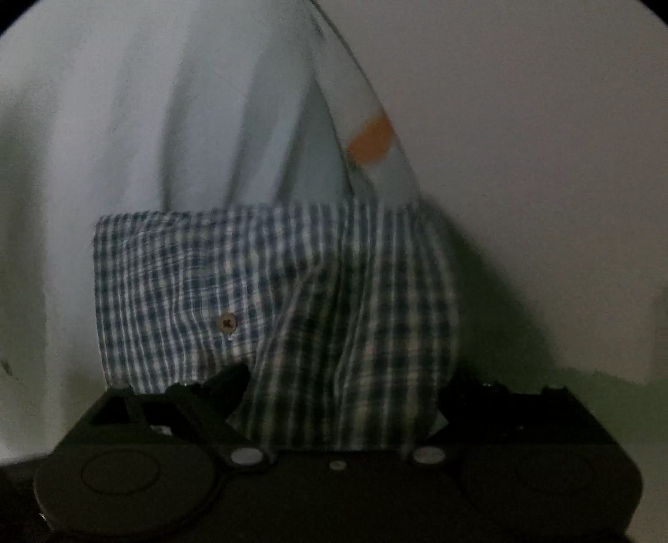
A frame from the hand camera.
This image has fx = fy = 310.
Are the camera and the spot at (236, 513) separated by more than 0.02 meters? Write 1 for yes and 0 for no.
1
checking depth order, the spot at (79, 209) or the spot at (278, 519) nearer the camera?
the spot at (278, 519)
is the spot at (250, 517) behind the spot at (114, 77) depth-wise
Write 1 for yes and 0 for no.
0
